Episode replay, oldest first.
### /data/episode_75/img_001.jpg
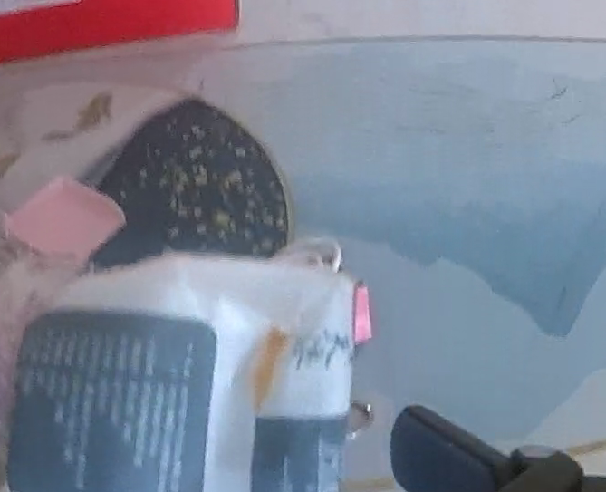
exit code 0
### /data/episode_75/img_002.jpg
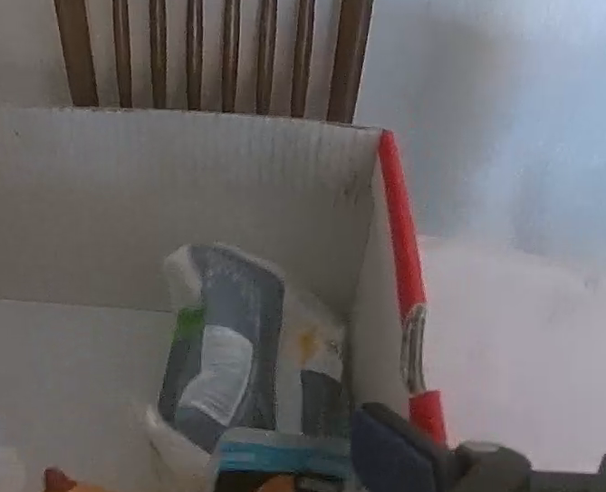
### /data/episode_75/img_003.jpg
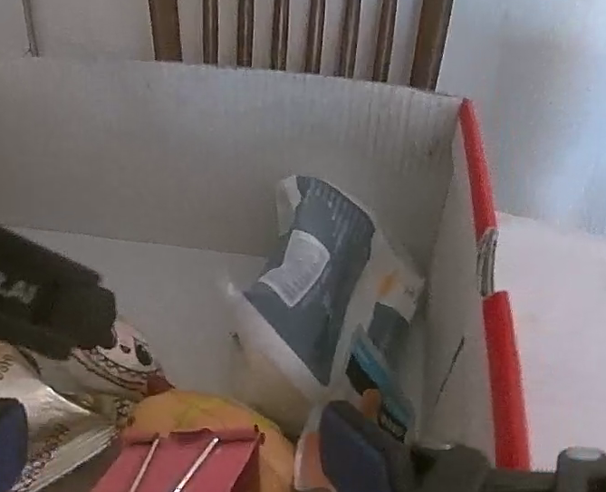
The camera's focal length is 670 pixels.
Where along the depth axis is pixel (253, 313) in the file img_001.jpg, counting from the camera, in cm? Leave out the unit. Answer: 16.6
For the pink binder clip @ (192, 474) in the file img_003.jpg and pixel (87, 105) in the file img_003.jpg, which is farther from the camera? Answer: pixel (87, 105) in the file img_003.jpg
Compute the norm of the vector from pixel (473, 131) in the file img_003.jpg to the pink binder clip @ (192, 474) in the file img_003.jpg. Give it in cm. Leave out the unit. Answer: 16.9
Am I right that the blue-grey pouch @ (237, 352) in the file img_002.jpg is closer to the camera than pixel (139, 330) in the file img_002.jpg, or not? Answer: Yes.
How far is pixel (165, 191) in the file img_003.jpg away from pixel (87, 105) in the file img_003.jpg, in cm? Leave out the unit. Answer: 5.8
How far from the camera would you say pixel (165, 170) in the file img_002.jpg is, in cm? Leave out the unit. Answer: 25.5
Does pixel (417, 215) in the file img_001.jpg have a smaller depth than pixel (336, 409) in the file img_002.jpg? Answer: No.
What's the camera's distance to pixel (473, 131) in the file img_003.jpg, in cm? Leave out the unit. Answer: 26.5
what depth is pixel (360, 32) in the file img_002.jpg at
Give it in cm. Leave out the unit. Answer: 87.8
